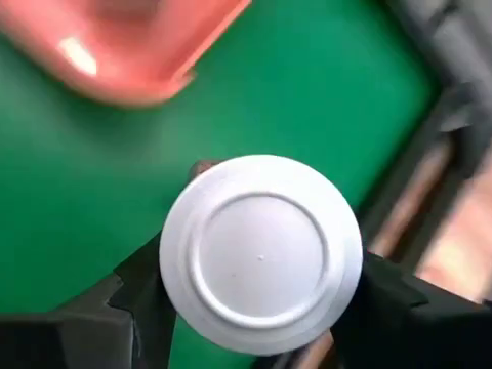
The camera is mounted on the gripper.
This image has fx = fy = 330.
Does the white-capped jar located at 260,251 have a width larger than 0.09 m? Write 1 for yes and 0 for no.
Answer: 0
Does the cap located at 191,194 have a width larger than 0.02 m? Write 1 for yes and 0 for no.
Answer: 1
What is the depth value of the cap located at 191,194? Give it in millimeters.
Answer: ~77 mm
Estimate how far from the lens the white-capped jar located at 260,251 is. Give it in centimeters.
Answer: ~7.3 cm
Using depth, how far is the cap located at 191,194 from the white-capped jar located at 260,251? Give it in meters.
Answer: ~0.020 m
